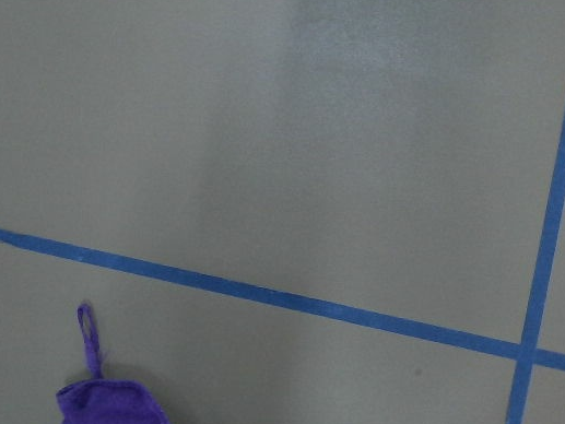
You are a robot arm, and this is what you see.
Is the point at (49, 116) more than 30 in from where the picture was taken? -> No
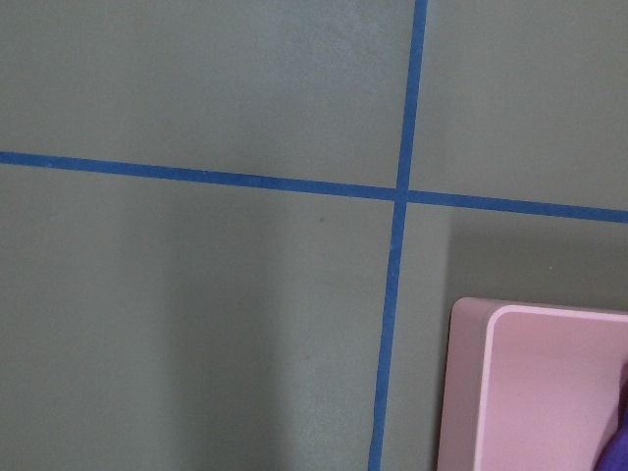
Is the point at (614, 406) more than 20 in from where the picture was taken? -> No
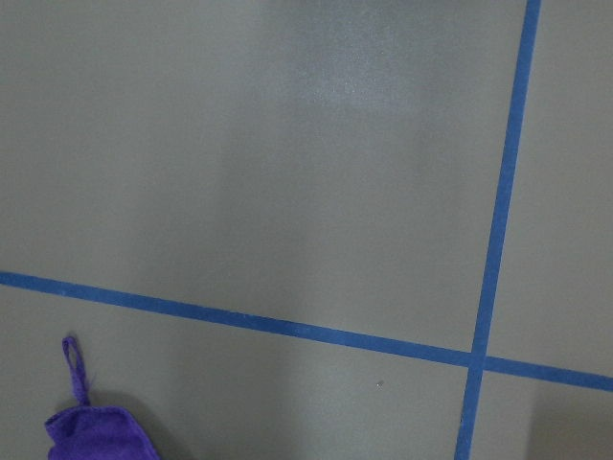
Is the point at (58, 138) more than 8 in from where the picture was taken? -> Yes
